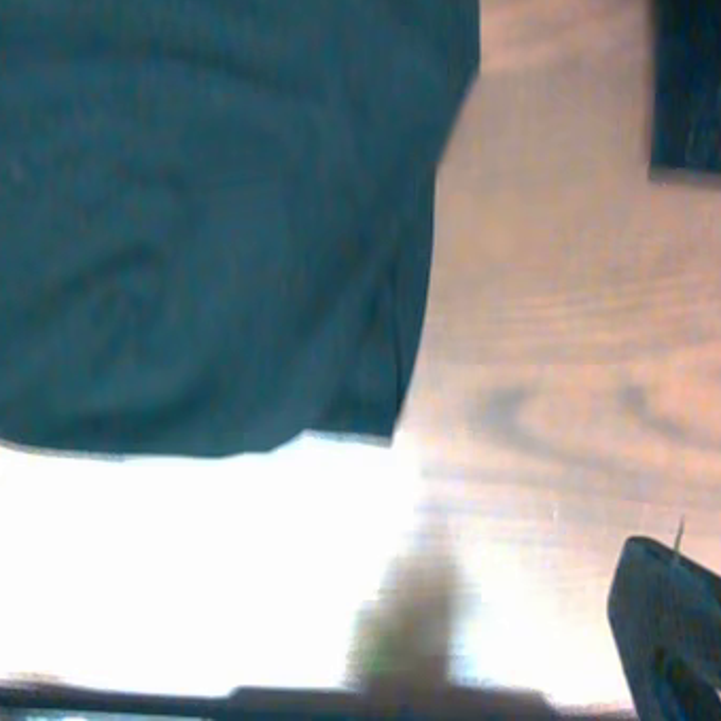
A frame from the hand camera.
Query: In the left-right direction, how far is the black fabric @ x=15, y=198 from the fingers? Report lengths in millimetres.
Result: 165 millimetres left.
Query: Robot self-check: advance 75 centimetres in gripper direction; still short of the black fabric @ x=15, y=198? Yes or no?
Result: No.
